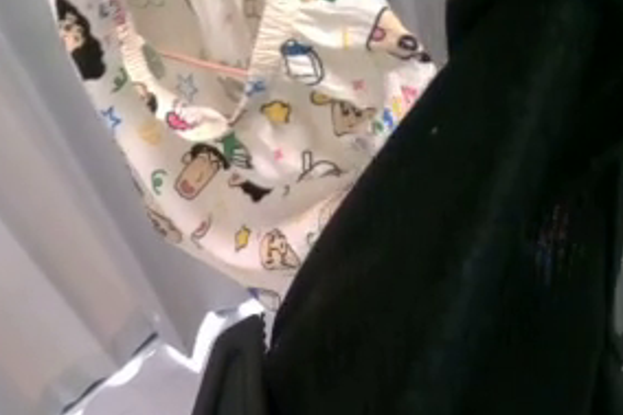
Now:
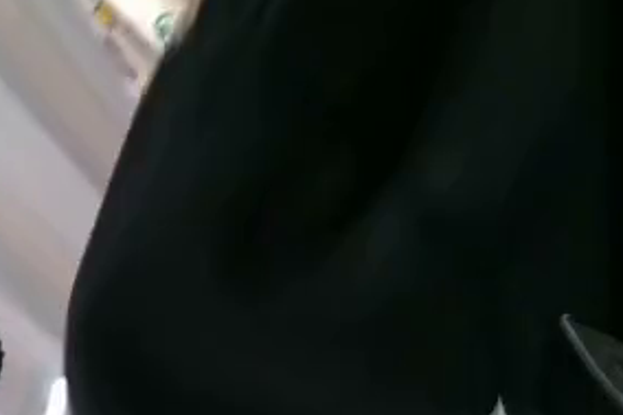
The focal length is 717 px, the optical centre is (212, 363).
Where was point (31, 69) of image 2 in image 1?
[11, 181]
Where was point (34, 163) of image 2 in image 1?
[3, 265]
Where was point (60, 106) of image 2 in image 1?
[34, 215]
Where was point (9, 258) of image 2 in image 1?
out of view
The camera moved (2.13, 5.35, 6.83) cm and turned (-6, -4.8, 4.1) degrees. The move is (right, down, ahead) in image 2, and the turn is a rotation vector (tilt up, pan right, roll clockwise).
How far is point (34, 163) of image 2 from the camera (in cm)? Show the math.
Match in image 1: (3, 265)
Lens distortion: small
Corrected for the turn = (3, 265) rotated by (6, 4.8, -4.1) degrees = (54, 203)
Parallax in y = 203 - 163 = 40 px
Pixels from centre = 203 - 363 = -160 px
Depth = (focal length * move down - pixels from centre * move ahead) / parallax = (717 * 5.35 - (-160) * 6.83) / 40 = (3835.95 - (-1092.8)) / 40 = 4928.75 / 40 = 123.2 cm
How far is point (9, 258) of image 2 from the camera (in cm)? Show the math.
Match in image 1: out of view, so can't triangulate
Estimated depth: about 130.5 cm
